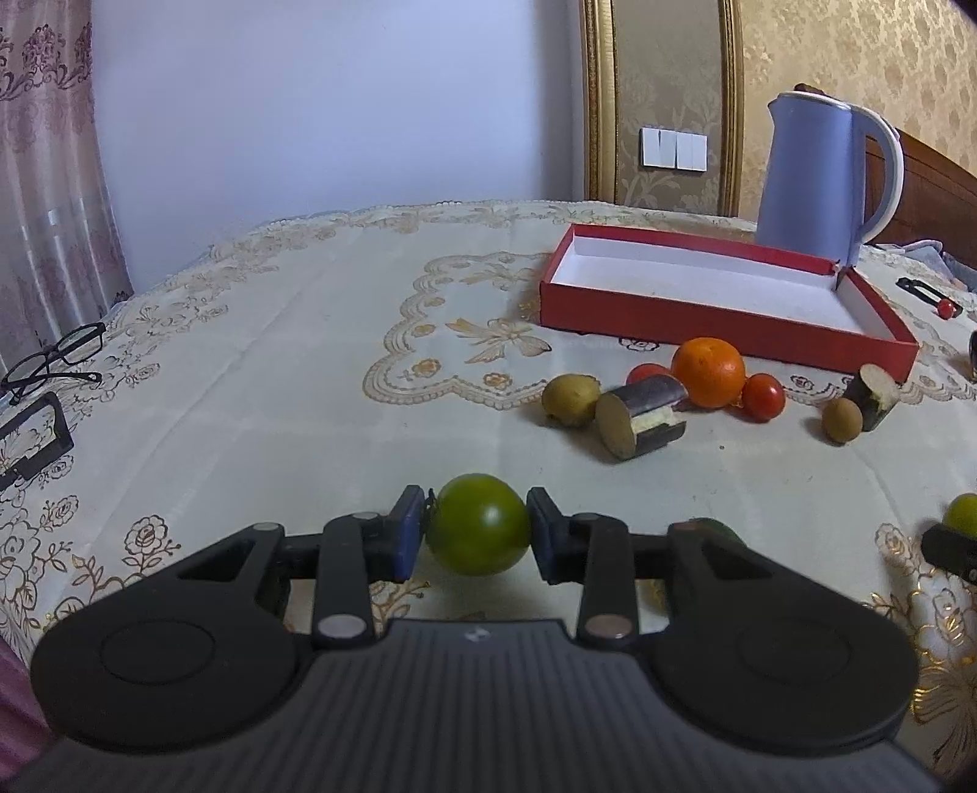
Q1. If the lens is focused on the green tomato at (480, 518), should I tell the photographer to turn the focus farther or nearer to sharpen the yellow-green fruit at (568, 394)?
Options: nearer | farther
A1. farther

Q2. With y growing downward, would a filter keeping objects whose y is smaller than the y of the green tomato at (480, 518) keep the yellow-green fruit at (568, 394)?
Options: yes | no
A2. yes

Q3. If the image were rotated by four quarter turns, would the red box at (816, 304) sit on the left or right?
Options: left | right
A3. right

